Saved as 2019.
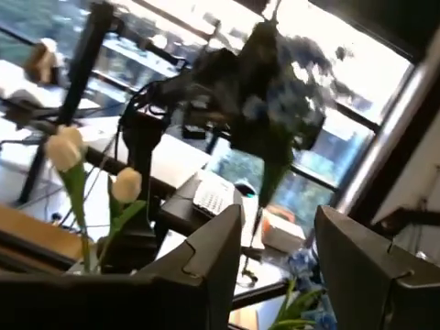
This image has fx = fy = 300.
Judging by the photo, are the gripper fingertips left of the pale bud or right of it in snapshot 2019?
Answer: right
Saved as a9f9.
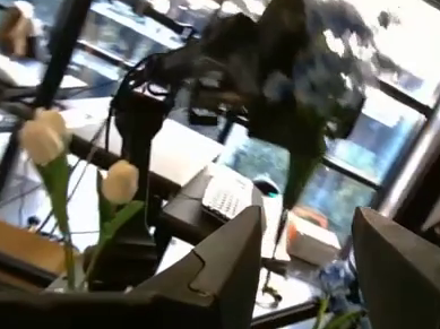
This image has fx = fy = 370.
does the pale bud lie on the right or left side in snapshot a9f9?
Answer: left
